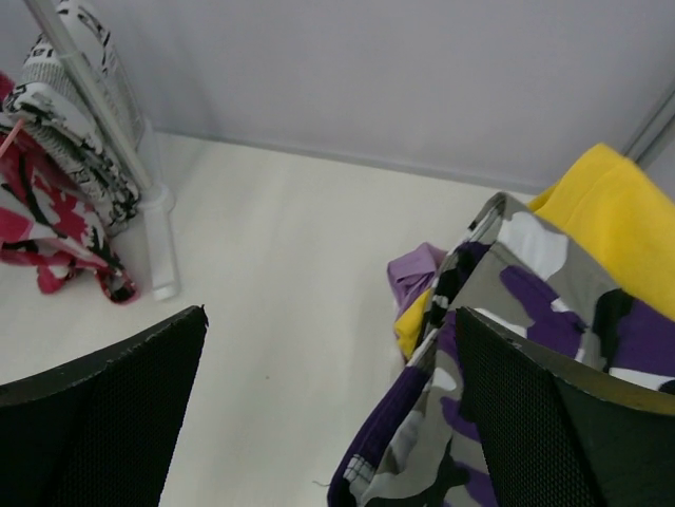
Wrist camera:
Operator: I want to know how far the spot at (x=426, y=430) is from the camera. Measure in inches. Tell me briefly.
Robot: Seen from the camera, the spot at (x=426, y=430) lies at a depth of 9.0 in.
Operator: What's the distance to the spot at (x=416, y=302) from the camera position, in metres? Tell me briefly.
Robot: In this image, the depth of the spot at (x=416, y=302) is roughly 0.322 m.
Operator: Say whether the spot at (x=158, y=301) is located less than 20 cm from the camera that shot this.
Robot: no
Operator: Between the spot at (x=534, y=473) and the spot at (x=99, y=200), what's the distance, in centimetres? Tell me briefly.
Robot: The spot at (x=99, y=200) lies at a distance from the spot at (x=534, y=473) of about 59.2 cm.
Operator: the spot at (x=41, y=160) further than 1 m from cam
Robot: no
